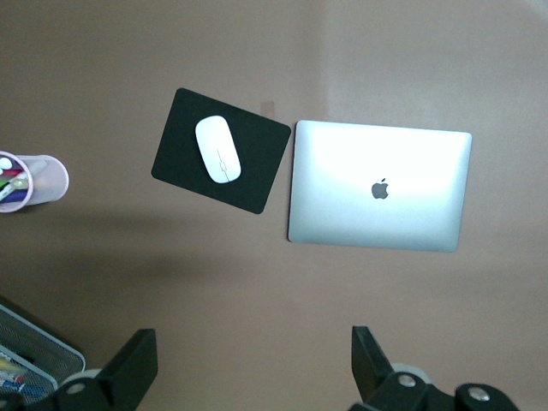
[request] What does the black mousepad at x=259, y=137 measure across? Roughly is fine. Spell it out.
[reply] Twenty-one centimetres
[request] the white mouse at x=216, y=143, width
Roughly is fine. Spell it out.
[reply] Six centimetres
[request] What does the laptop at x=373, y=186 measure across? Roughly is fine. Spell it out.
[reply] Twenty-one centimetres
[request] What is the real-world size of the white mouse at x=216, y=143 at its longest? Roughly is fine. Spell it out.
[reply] Eleven centimetres
